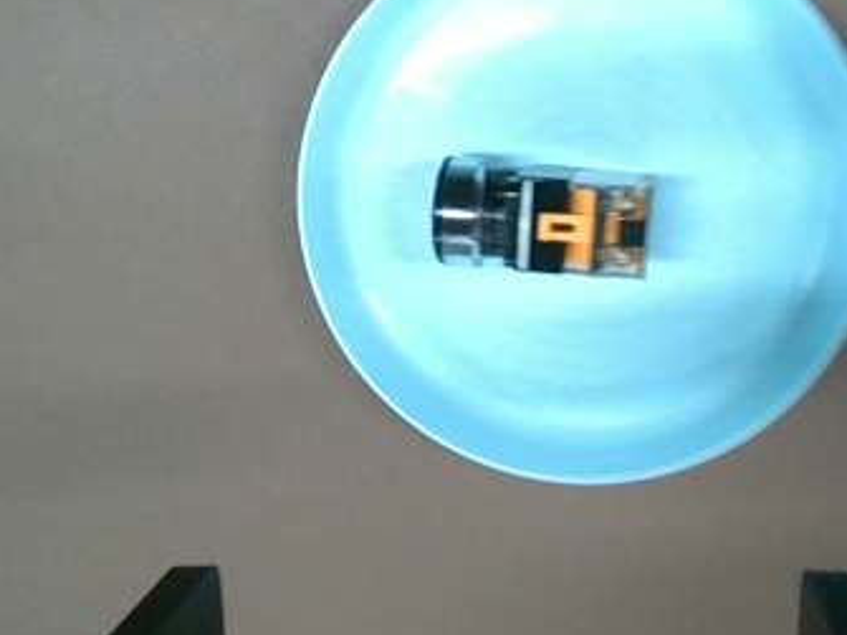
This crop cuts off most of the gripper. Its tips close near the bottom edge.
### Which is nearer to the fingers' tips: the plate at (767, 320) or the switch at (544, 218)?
switch

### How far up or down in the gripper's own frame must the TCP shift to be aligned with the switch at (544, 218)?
2.4 inches up

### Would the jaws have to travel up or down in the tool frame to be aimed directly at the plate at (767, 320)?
up

